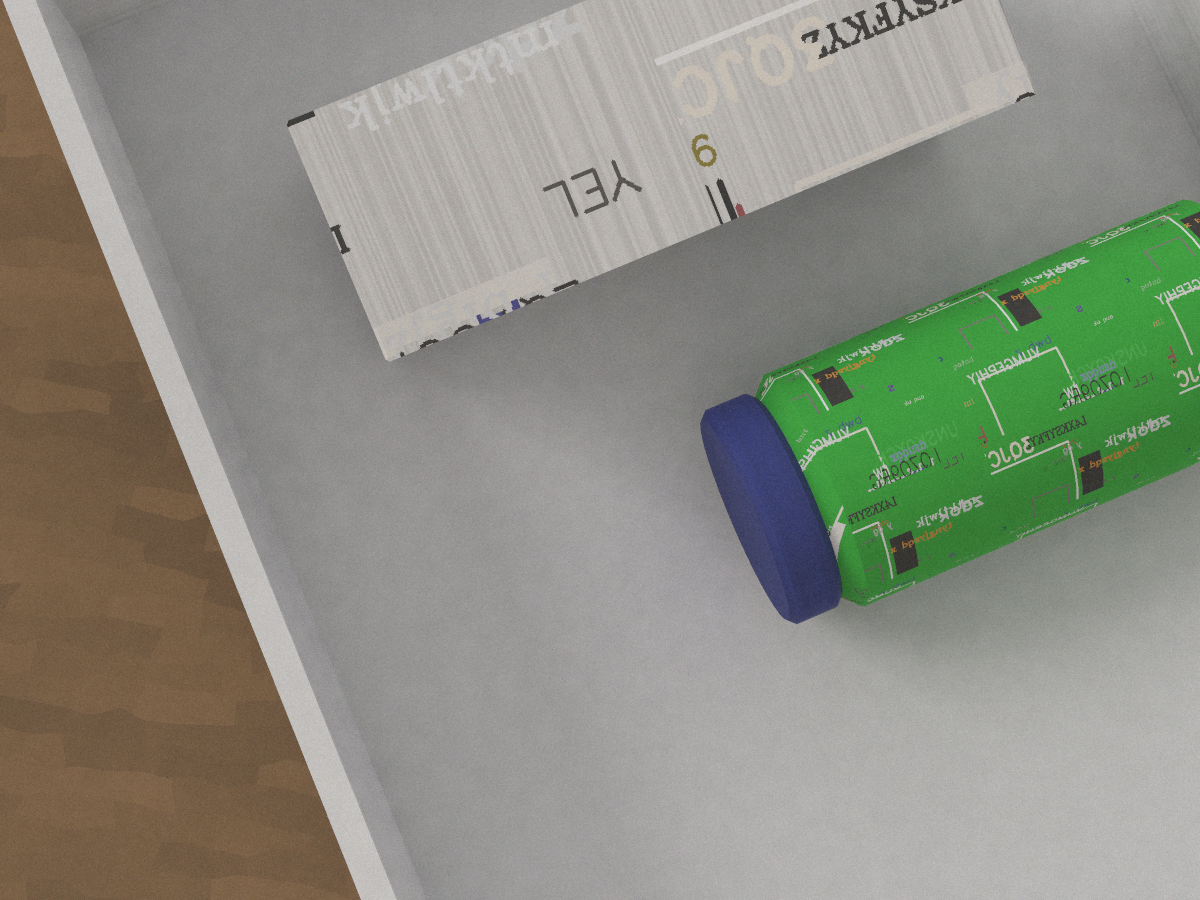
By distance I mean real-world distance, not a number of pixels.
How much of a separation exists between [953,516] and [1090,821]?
0.346 ft

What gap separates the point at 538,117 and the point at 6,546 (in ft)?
0.663

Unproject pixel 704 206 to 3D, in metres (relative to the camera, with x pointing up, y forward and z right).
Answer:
(0.059, 0.494, 0.025)

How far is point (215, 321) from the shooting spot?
0.578 m

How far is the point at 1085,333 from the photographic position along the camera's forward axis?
0.512 m

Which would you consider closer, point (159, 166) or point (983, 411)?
point (983, 411)

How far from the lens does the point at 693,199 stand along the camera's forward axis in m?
0.493

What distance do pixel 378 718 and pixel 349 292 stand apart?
0.120m

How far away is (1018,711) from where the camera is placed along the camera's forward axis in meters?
0.561

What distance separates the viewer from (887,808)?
0.557 m

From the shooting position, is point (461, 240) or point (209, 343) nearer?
point (461, 240)

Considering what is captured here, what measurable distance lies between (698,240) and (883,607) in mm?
116

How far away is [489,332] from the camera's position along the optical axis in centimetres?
57.8

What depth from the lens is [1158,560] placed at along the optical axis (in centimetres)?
56.8

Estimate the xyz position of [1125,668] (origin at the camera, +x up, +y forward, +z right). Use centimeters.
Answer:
(-6.0, 56.3, 14.5)

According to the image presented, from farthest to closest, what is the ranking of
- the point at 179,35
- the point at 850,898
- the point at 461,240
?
1. the point at 179,35
2. the point at 850,898
3. the point at 461,240

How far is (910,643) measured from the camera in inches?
22.21
